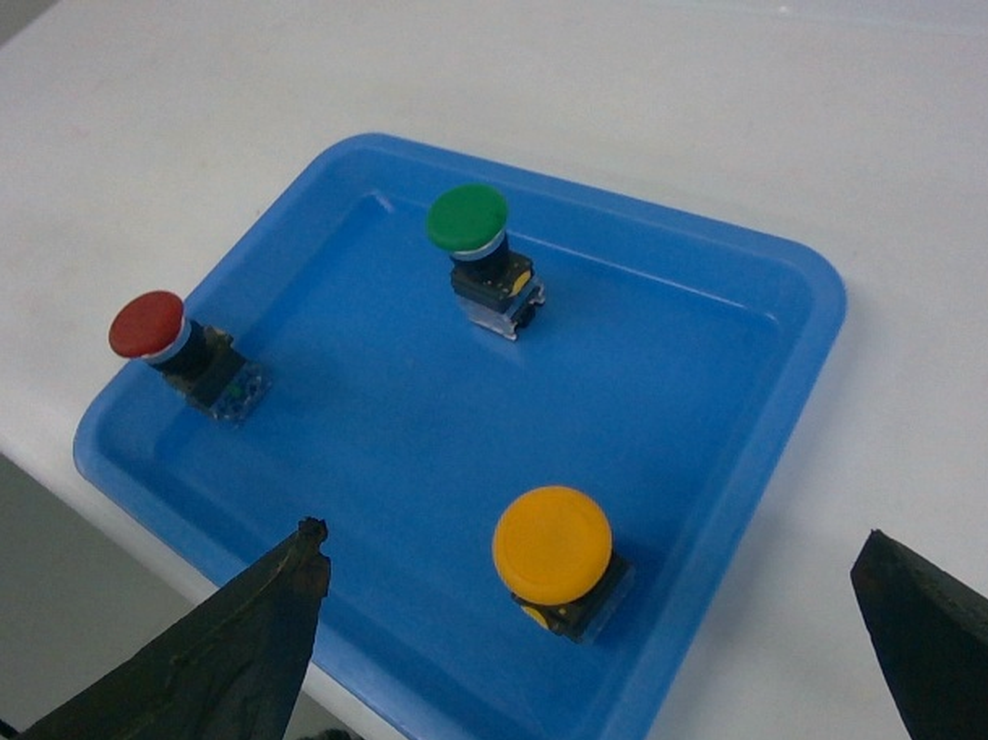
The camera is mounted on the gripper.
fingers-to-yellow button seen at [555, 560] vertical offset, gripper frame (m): 0.076 down
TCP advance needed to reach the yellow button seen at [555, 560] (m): 0.078
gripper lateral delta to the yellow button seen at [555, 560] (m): 0.003 left
